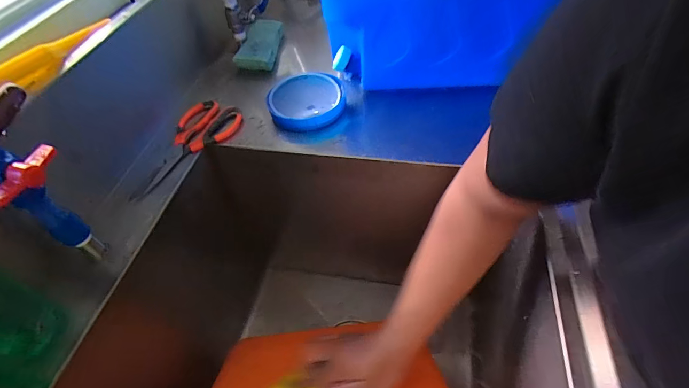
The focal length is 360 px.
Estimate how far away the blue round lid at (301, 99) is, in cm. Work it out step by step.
Edge pixels: (266, 102), (345, 102)
Actual span ≈ 12.6 cm
Span in the image = 345 - 266 = 79 px
Depth = focal length * actual span / span in the image = 360 * 12.6 / 79 = 57.4 cm
